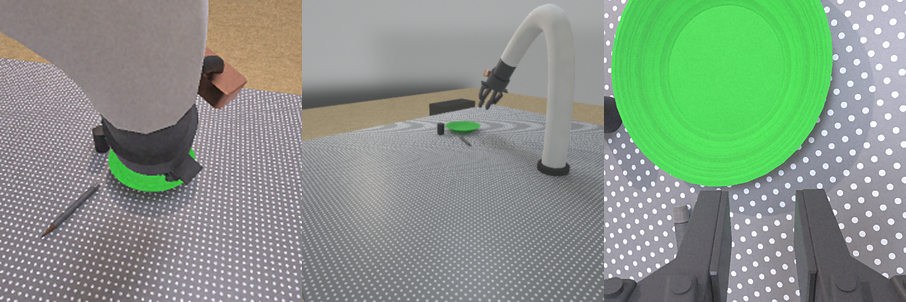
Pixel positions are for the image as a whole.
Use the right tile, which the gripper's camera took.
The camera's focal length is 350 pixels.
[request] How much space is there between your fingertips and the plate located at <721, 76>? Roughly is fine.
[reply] 0.14 m
